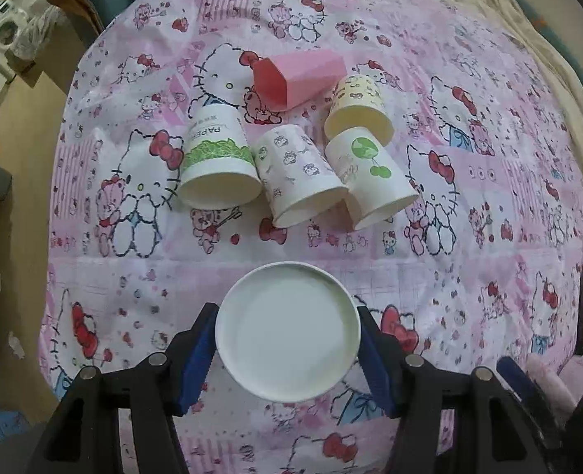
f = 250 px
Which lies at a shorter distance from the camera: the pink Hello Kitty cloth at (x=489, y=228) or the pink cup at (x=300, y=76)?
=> the pink cup
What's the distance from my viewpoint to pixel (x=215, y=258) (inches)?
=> about 9.1 in
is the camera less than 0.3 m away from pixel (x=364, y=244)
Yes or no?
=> yes
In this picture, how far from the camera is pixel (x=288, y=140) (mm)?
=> about 195 mm
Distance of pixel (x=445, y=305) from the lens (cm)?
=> about 25.0 cm
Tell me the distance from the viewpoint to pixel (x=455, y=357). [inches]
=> about 9.1 in
